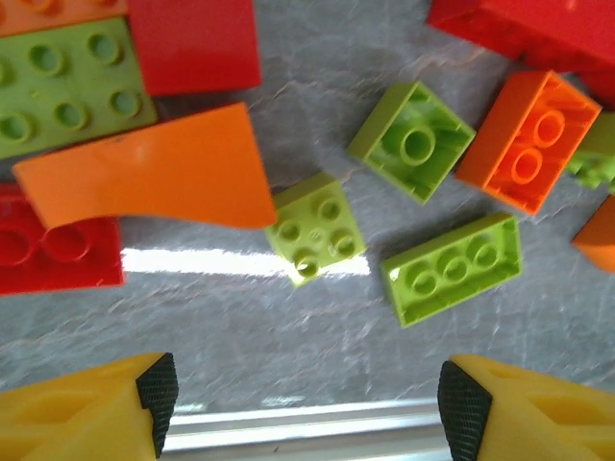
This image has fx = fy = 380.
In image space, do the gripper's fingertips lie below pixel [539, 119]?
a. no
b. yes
b
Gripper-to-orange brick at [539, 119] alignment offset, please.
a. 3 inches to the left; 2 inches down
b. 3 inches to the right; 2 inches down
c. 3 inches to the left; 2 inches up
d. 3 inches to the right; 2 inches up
d
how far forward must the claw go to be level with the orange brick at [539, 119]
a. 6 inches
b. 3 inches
b
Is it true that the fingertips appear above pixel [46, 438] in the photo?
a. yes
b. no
a
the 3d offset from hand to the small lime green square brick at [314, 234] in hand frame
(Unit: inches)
0 inches to the right; 0 inches up; 2 inches forward.
